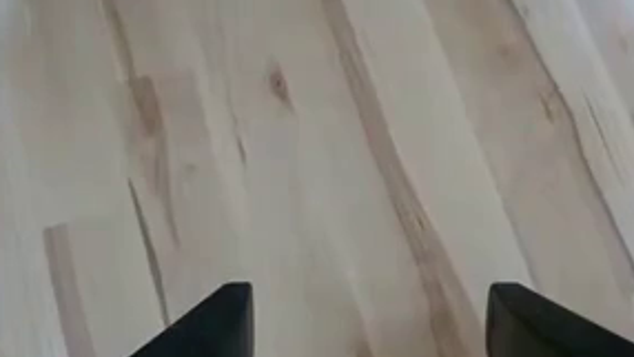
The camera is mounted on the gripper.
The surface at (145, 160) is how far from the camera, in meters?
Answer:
0.348 meters
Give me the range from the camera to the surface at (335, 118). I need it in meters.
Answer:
0.369 meters
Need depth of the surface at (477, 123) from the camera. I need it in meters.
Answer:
0.379 meters
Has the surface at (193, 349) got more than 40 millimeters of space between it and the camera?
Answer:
yes
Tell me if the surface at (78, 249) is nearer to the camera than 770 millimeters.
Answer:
yes
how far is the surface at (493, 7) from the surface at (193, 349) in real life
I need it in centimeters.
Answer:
36.0 centimeters
